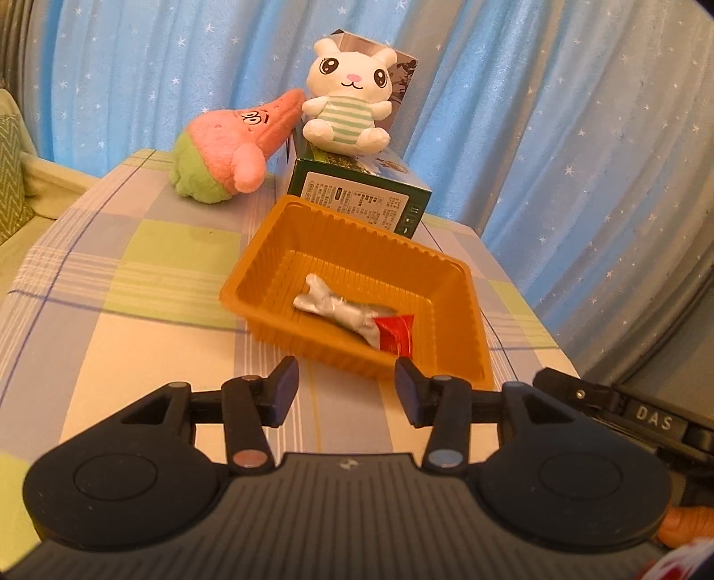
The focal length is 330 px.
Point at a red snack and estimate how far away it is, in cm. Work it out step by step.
Position in the image: (395, 335)
Opposite edges: (379, 336), (412, 336)
Span in the image = 412 - 379 = 33 px
True span: about 3.5 cm
Distance from the camera = focal length * true span / span in the image = 330 * 3.5 / 33 = 35.0 cm
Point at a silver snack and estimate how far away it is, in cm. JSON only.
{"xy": [339, 308], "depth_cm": 36.1}
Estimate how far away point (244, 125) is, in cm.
45.9
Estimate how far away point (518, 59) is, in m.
0.555
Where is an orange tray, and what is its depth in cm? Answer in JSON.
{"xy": [286, 263], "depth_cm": 42.1}
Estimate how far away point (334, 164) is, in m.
0.418
